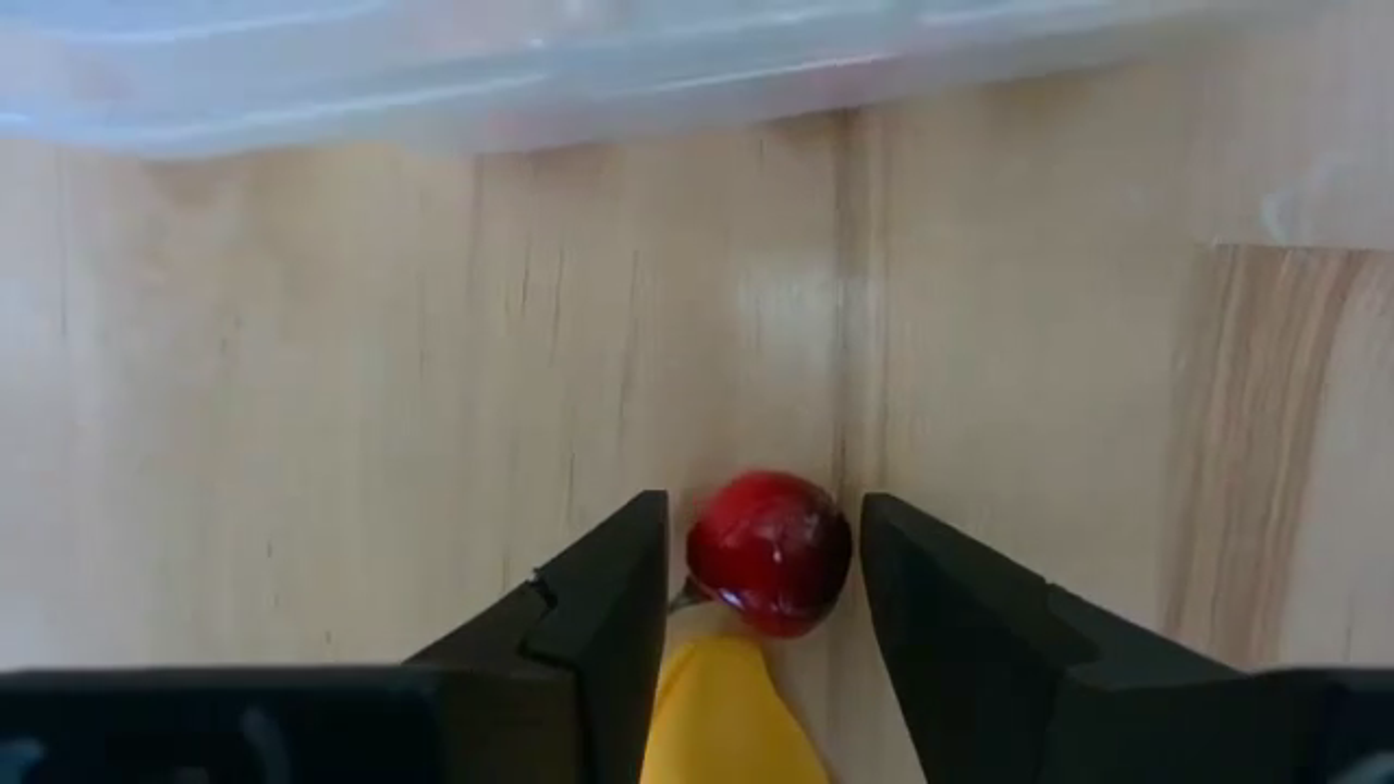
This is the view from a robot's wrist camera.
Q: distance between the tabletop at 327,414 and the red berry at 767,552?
about 72 mm
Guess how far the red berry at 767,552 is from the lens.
about 103 mm
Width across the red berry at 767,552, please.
about 24 mm
